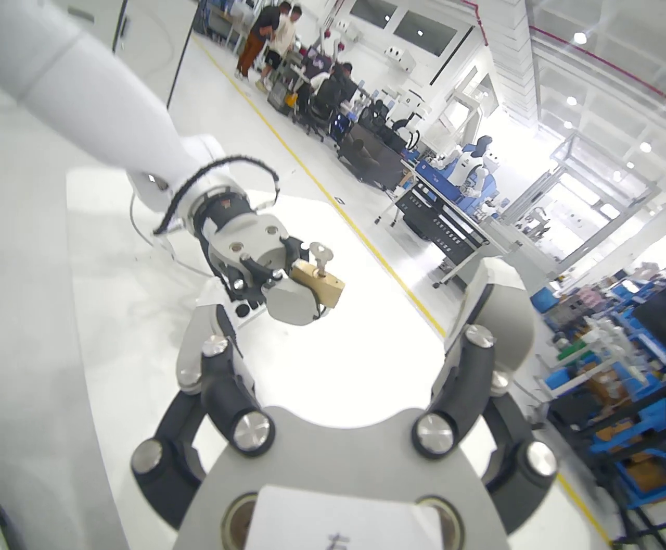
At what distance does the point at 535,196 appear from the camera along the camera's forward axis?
8.455ft

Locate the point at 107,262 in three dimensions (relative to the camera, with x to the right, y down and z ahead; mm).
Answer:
(-292, 0, 292)

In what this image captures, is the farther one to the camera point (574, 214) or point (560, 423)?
point (574, 214)

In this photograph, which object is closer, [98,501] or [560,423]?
[98,501]

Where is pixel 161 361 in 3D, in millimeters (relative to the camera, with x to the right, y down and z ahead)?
(-192, 106, 253)

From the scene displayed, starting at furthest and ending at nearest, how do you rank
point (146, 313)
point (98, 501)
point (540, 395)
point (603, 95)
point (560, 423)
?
1. point (603, 95)
2. point (540, 395)
3. point (560, 423)
4. point (146, 313)
5. point (98, 501)

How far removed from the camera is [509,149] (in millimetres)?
5456

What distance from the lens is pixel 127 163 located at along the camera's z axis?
227 mm

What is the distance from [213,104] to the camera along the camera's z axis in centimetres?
283.8

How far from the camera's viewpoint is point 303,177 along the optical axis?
2.881m

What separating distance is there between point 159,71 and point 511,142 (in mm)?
6577

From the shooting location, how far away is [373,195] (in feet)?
13.483

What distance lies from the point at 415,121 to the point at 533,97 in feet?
9.883

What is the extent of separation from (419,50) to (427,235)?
16.326 feet

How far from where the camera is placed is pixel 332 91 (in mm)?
4044

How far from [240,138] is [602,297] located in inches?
233.65

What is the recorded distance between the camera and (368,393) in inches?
14.64
